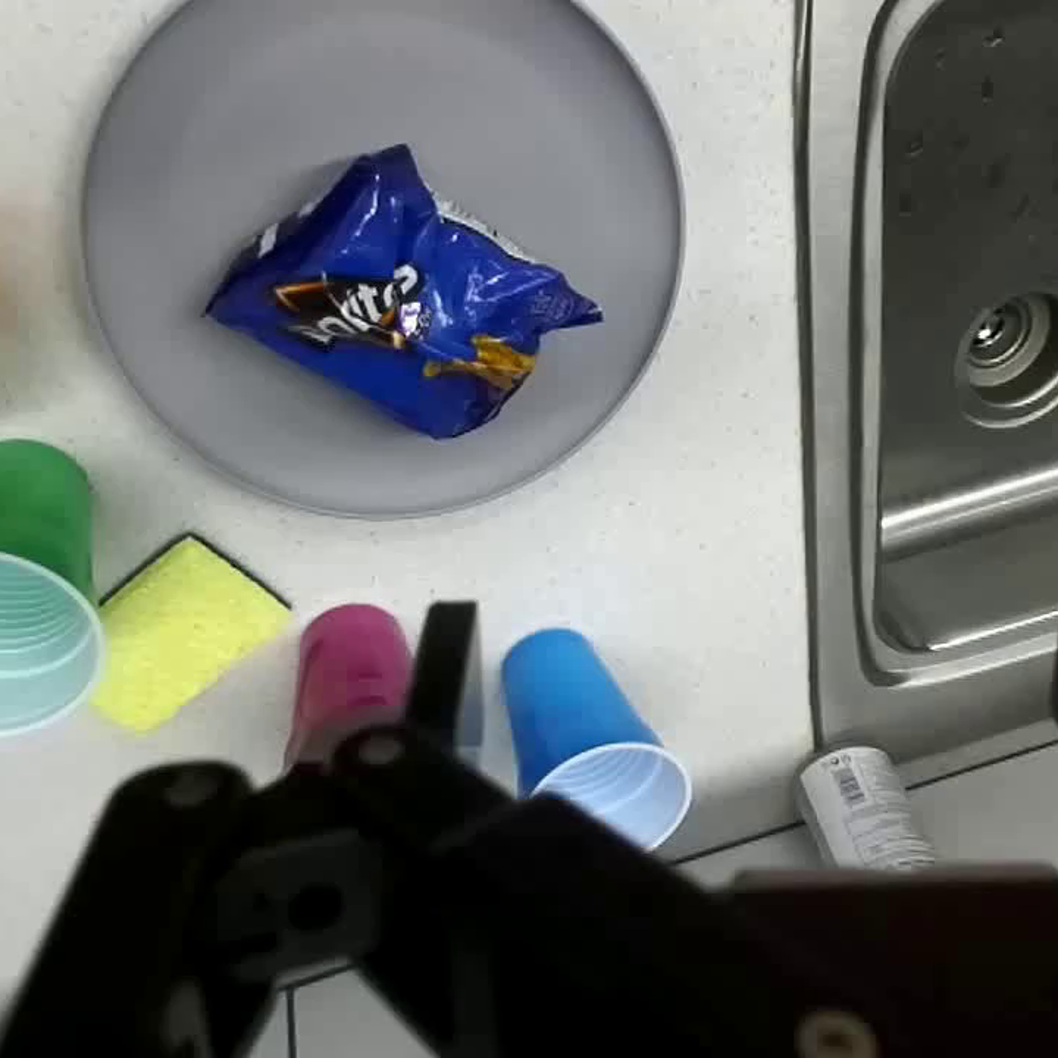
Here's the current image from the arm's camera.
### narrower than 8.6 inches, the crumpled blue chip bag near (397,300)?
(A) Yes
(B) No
(A)

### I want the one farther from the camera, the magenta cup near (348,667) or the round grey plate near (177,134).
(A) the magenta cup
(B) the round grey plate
(A)

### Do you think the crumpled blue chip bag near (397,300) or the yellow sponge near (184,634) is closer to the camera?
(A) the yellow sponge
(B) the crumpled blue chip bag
(B)

